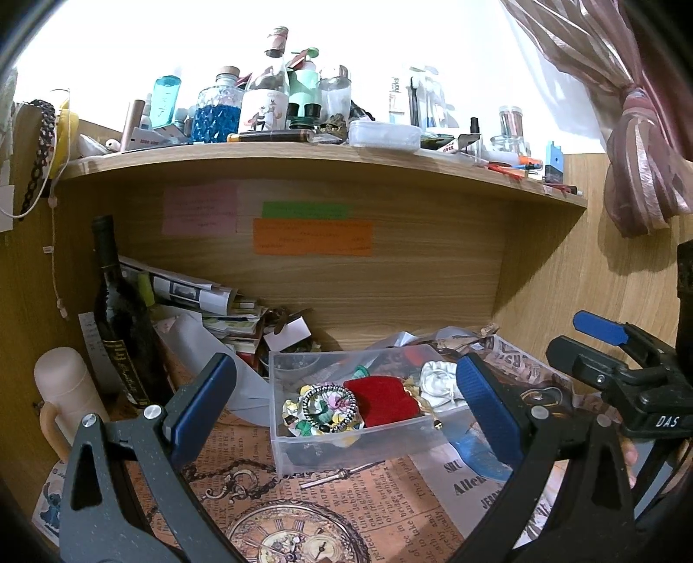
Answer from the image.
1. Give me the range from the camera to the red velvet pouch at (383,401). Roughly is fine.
28 cm
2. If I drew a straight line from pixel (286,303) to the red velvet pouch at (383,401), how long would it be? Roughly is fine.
26 cm
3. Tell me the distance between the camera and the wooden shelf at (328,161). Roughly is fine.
23 cm
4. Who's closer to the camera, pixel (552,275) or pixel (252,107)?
pixel (252,107)
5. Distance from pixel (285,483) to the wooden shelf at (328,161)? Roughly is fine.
34 cm
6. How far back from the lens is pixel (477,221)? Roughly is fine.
49 cm
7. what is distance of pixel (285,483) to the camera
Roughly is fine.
22 cm
